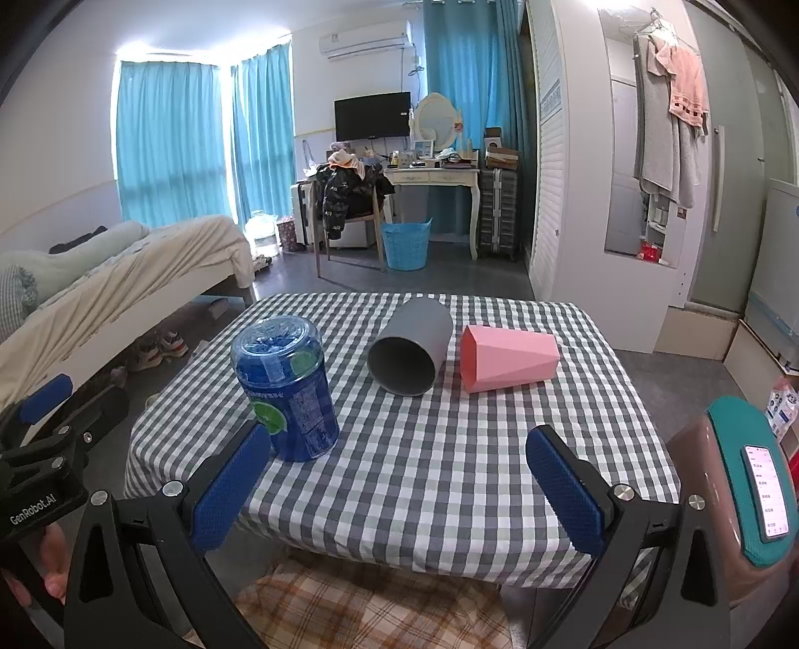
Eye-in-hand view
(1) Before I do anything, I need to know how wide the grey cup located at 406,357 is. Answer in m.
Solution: 0.065
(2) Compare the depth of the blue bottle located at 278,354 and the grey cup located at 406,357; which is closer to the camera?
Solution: blue bottle
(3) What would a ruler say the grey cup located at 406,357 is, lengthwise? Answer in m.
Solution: 0.112
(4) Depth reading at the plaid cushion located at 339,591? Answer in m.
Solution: 0.270
